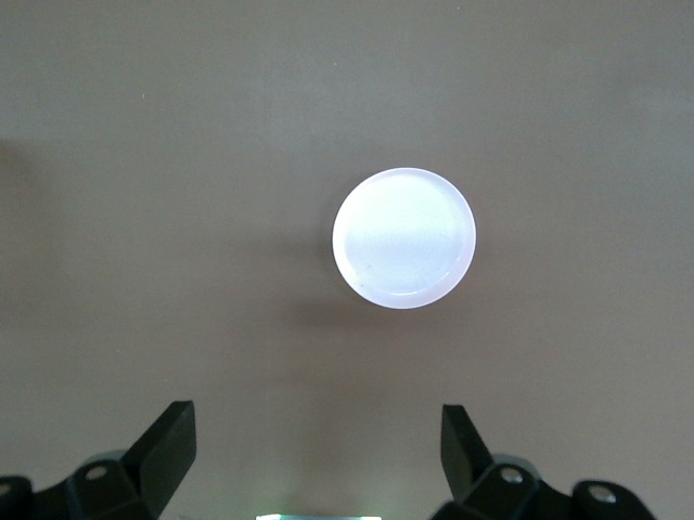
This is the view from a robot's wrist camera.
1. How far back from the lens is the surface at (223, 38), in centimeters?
50.7 centimeters
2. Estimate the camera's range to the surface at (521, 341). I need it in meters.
0.593 meters
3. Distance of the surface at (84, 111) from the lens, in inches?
20.6 inches
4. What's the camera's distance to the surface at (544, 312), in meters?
0.584 meters
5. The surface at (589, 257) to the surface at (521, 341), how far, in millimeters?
148 millimeters
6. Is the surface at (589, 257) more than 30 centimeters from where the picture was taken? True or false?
true
